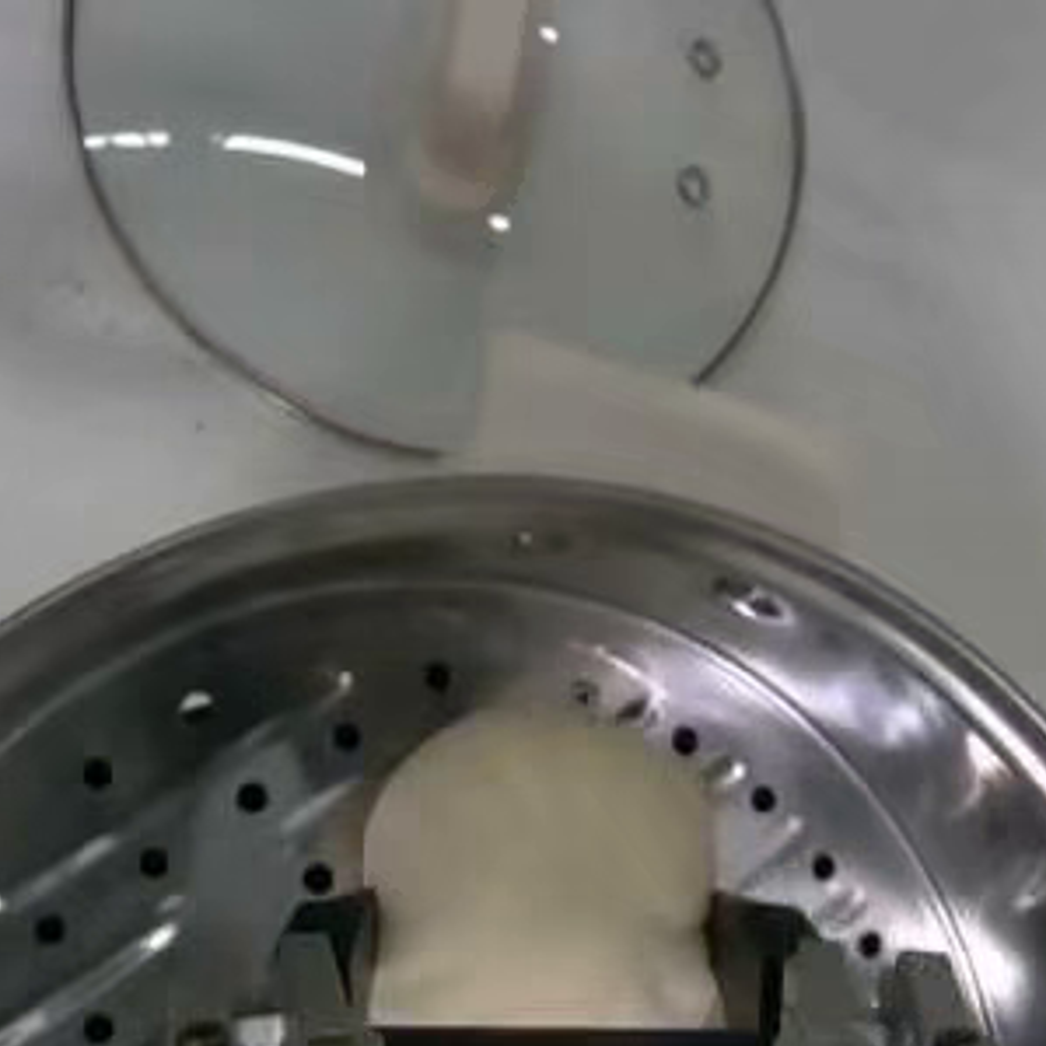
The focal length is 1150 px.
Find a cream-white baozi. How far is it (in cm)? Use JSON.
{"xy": [543, 844], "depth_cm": 22.7}
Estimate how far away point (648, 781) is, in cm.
23.4
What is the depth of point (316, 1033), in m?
0.152
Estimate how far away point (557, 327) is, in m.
0.426
